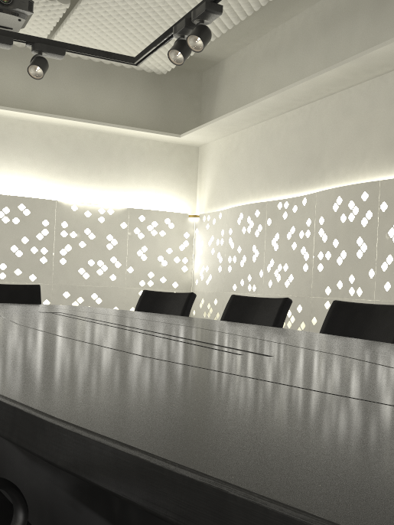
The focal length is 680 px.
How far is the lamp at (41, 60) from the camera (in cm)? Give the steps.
Edge pixels: (44, 43), (37, 79)
Real span ≈ 20.3 cm
Span in pixels = √((44 - 37)² + (79 - 43)²) = 37 px
Distance from the camera = focal length × real span / span in pixels = 680 × 20.3 / 37 = 373.1 cm
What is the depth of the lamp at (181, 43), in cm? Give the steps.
Edge pixels: (187, 13), (179, 65)
Real span ≈ 26.1 cm
Span in pixels = √((187 - 179)² + (65 - 13)²) = 53 px
Distance from the camera = focal length × real span / span in pixels = 680 × 26.1 / 53 = 334.9 cm
